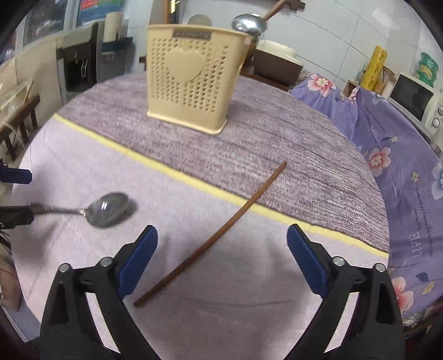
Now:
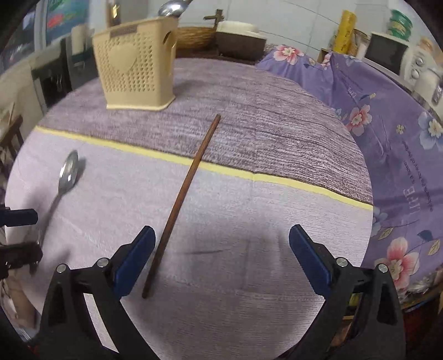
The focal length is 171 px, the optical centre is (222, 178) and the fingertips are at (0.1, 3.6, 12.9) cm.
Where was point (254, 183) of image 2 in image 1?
[312, 236]
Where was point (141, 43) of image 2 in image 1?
[212, 54]
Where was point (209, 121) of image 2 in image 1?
[267, 160]
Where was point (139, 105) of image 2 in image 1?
[191, 123]
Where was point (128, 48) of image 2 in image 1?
[195, 55]
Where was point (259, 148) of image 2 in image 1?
[313, 197]
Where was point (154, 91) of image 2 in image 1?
[213, 113]
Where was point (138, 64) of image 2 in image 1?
[202, 77]
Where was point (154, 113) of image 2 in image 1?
[208, 138]
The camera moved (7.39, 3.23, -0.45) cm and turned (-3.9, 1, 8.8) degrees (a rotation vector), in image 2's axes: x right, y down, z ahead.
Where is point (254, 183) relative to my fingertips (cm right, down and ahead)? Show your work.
In image 1: (312, 236)
Lens distortion: too large to triangulate
Depth: about 17.5 cm
Right of the camera = (x - centre x) * depth / focal length = (254 - 222) * 17.5 / 171 = 3.3 cm
Down from the camera = (y - centre y) * depth / focal length = (183 - 178) * 17.5 / 171 = 0.5 cm
From the fingertips = (right, down, depth) - fingertips = (3.3, 0.5, 17.5) - (0.1, 3.6, 12.9) = (3.2, -3.1, 4.6) cm
Would closing now pinch that exact spot? no
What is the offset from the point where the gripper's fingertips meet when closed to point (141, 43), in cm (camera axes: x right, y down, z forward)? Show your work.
In image 1: (212, 54)
Lens distortion: too large to triangulate
Depth: about 15.9 cm
Right of the camera: about -11.2 cm
Down from the camera: about -18.8 cm
From the fingertips = (right, down, depth) - fingertips = (-11.2, -18.8, 15.9) - (0.1, 3.6, 12.9) = (-11.3, -22.4, 3.0) cm
Would closing now pinch that exact spot? no
